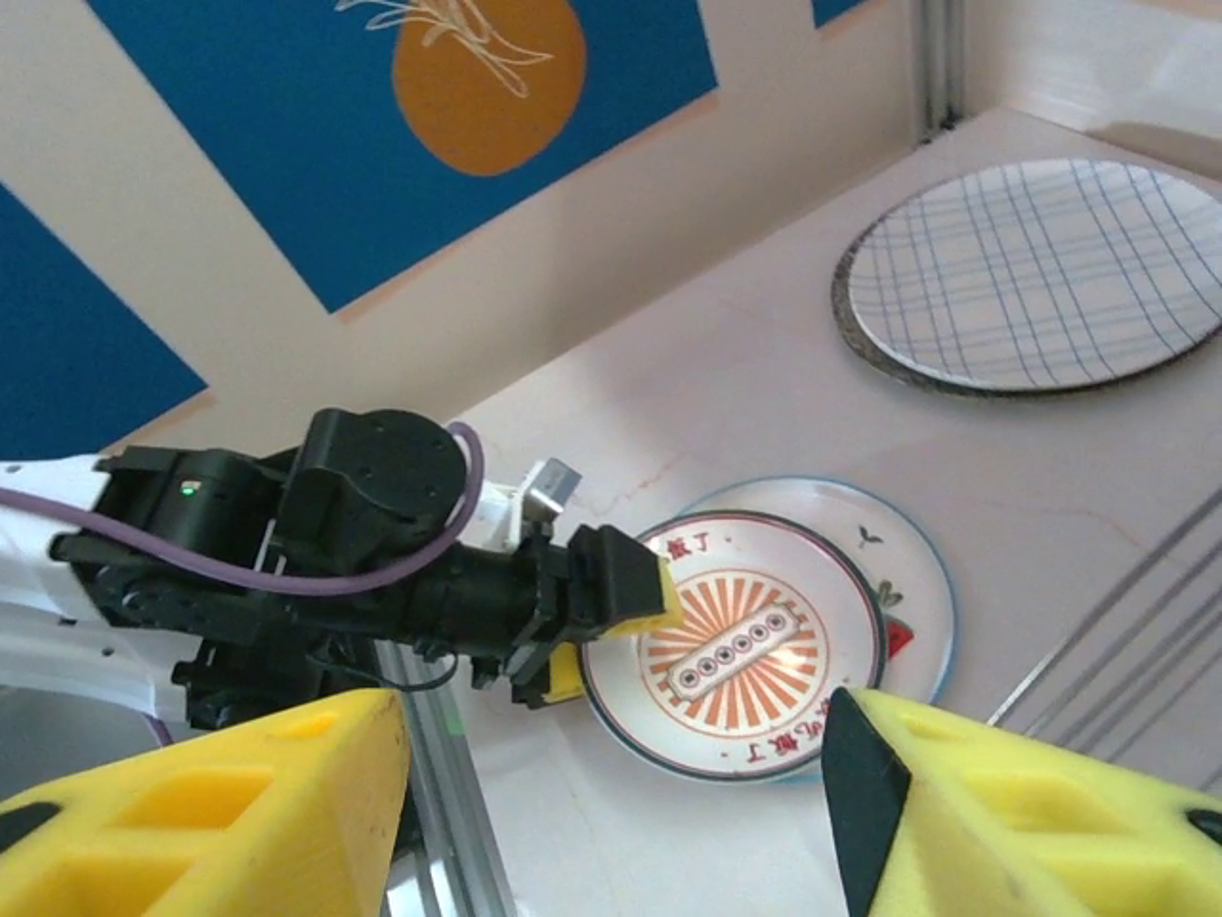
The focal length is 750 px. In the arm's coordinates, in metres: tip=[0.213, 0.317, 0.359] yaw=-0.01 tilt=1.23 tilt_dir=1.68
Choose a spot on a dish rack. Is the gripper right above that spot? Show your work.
Dish rack: pixel (1127, 692)
Going straight down, the gripper lands: below the picture
Error right in the picture ~ 0.163 m
Error up in the picture ~ 0.132 m
Picture right, in the arm's axes = (cos(yaw), sin(yaw)) = (cos(-0.01), sin(-0.01)) = (1.000, -0.010)
Picture up, in the arm's axes = (-sin(yaw), cos(yaw)) = (0.010, 1.000)
Move = error right * picture right + error up * picture up = 0.163 * (1.000, -0.010) + 0.132 * (0.010, 1.000) = (0.164, 0.130) m
Target = tip + move = (0.213, 0.317) + (0.164, 0.130) = (0.377, 0.447) m
Length of the move = sqrt(0.164**2 + 0.130**2) = 0.209 m
Lined up (within 0.02 m)? 0.209 >= 0.02, so no
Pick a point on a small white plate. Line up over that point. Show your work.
Small white plate: pixel (881, 539)
Going straight down, the gripper lands: below the picture
Error right in the picture ~ 0.067 m
Error up in the picture ~ 0.251 m
Picture right, in the arm's axes = (cos(yaw), sin(yaw)) = (cos(-0.01), sin(-0.01)) = (1.000, -0.010)
Picture up, in the arm's axes = (-sin(yaw), cos(yaw)) = (0.010, 1.000)
Move = error right * picture right + error up * picture up = 0.067 * (1.000, -0.010) + 0.251 * (0.010, 1.000) = (0.070, 0.250) m
Target = tip + move = (0.213, 0.317) + (0.070, 0.250) = (0.283, 0.567) m
Length of the move = sqrt(0.070**2 + 0.250**2) = 0.260 m
Lined up already (within 0.02 m)? 0.260 >= 0.02, so no
